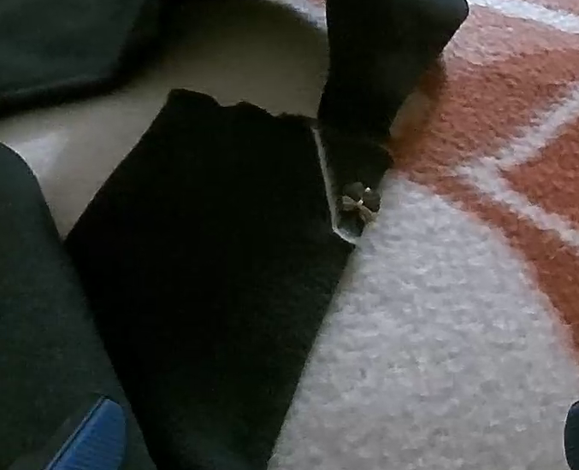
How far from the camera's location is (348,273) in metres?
0.207

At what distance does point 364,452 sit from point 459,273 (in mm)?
82

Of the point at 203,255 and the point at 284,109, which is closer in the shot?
the point at 203,255

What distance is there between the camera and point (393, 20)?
0.210 m

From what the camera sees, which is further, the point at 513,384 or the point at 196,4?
the point at 196,4

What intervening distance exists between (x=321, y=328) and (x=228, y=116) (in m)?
0.103

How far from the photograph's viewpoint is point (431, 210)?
0.224m

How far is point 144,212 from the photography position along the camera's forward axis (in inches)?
8.18

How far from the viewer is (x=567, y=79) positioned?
10.79 inches

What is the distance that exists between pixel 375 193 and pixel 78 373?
13.4cm

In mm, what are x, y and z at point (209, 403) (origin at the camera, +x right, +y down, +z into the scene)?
(-27, 56, 170)

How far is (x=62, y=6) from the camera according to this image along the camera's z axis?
295 mm

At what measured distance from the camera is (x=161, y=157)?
22.1cm

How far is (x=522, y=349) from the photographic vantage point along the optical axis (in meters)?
0.193

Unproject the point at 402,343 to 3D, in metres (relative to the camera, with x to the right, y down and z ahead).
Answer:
(0.042, 0.041, 0.195)

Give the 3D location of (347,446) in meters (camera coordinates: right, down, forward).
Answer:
(0.019, 0.074, 0.176)

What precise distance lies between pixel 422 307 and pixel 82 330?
0.125m

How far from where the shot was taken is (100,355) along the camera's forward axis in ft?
0.513

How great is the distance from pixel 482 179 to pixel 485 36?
0.115 metres

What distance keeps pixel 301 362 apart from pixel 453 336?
6.1 centimetres

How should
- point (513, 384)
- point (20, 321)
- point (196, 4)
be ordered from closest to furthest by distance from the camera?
point (20, 321)
point (513, 384)
point (196, 4)

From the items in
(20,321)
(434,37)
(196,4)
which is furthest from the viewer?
(196,4)

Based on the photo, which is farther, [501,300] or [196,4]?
[196,4]
